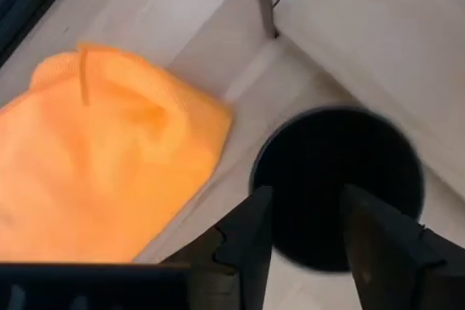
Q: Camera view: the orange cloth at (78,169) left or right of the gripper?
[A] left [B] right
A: A
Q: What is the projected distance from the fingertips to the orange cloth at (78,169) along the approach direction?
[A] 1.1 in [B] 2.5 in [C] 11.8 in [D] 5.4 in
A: D
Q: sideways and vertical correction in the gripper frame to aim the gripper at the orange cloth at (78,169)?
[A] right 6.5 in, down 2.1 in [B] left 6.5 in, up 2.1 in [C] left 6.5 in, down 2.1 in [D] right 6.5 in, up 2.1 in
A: C
